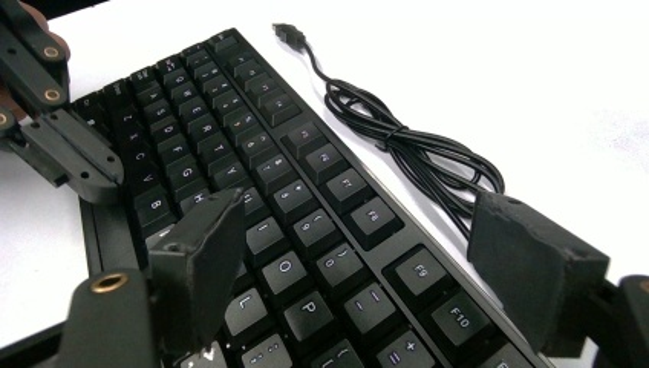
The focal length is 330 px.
straight-line distance the point at [557, 174] to the keyboard located at [291, 184]: 12.5 centimetres.
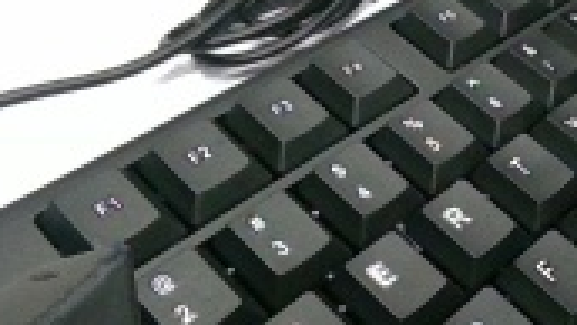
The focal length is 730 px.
straight-line distance the point at [51, 139] to the keyboard located at [528, 209]: 10.2 centimetres.
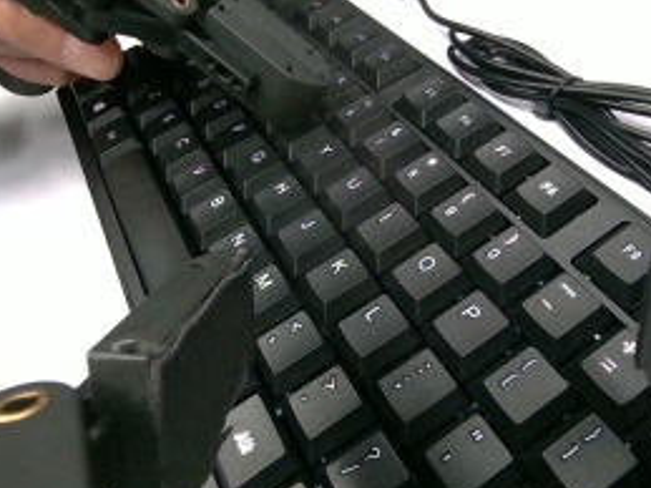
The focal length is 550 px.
straight-line distance the keyboard located at [388, 225] to the point at [519, 295]: 4.0 centimetres.
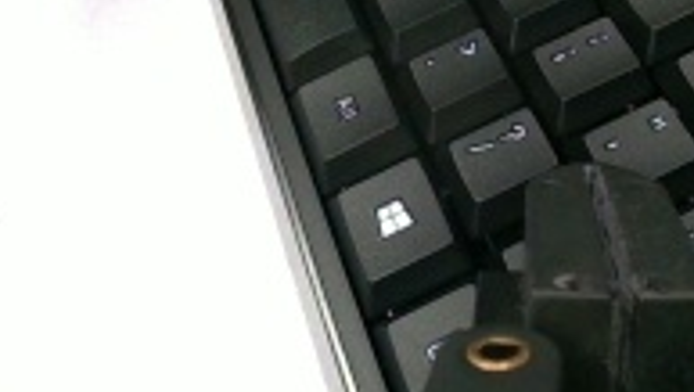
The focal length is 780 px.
straight-line distance the point at [91, 192] to the point at [476, 228]: 8.6 centimetres.
